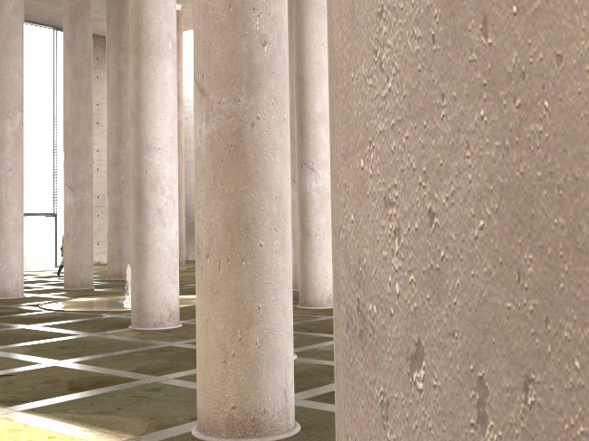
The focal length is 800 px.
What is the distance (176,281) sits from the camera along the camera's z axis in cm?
1350

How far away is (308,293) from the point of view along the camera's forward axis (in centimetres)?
1599

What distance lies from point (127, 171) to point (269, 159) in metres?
20.3

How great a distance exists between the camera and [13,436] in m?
6.63

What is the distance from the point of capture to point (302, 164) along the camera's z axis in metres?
16.1

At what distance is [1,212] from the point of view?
19.6m

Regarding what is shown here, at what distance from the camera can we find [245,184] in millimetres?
6294

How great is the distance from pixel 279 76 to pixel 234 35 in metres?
0.48

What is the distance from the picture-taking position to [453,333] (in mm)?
1392

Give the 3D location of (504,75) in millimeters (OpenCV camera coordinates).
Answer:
(358, -247, 1352)

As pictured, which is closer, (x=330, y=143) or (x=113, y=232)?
(x=330, y=143)

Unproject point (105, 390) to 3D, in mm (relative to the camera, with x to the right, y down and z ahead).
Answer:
(-1940, 1746, 8360)

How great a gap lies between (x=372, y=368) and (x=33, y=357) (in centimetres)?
988

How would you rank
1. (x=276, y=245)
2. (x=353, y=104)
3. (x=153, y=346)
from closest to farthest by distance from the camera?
(x=353, y=104) < (x=276, y=245) < (x=153, y=346)

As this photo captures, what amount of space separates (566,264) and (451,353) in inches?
9.7

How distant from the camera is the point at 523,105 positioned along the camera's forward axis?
4.41 feet

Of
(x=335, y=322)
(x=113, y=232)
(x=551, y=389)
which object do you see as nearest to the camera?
(x=551, y=389)

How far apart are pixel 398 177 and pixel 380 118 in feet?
0.39

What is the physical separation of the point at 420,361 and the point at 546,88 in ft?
1.72

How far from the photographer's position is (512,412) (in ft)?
4.43

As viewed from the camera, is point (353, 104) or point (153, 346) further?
point (153, 346)

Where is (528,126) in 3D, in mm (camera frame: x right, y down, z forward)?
(395, -159, 1342)

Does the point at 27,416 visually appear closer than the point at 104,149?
Yes
